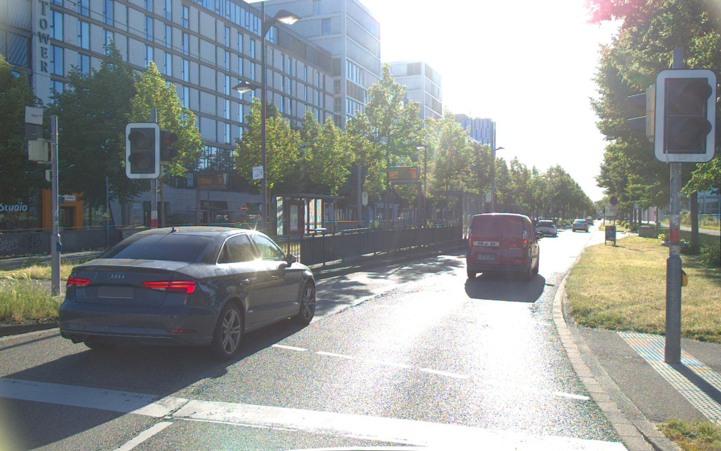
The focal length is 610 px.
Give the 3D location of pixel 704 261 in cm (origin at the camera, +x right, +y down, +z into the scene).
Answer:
(1174, 130, 2106)

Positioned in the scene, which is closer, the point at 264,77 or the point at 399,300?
the point at 399,300

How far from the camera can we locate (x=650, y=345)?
25.9 feet

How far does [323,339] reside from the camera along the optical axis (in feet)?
26.2

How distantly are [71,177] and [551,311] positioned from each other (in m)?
37.5

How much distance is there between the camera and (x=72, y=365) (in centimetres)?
614

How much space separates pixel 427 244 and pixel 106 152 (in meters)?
24.5

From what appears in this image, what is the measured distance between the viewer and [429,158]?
33.9 m

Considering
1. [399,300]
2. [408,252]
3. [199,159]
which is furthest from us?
[199,159]

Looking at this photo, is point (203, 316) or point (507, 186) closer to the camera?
point (203, 316)

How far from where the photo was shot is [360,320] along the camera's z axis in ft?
31.2

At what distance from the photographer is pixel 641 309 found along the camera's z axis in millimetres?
10101

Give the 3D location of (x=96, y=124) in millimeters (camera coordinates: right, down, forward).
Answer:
(-17104, -5883, 38448)

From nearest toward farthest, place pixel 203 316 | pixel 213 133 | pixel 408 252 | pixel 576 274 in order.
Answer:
pixel 203 316, pixel 576 274, pixel 408 252, pixel 213 133

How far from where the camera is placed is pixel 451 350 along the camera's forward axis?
24.2ft

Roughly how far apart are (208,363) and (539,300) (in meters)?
8.17

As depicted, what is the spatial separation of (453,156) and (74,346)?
2979 centimetres

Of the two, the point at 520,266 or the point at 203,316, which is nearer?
the point at 203,316

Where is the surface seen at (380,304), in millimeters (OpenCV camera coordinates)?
(263, 1476, 11428)

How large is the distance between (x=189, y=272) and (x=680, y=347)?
621 cm

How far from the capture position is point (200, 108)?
7189 centimetres

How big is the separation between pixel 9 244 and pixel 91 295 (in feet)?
64.3

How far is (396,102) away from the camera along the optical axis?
24089 mm
